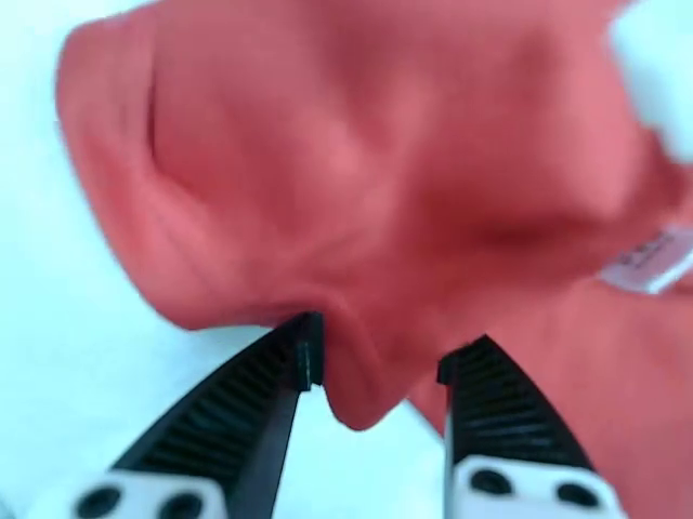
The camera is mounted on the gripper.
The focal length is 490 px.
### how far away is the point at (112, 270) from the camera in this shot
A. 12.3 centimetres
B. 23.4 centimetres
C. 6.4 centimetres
A

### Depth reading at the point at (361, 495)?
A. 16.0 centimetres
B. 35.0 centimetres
A

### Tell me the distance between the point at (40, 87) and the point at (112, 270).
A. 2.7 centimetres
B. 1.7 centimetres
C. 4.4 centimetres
C

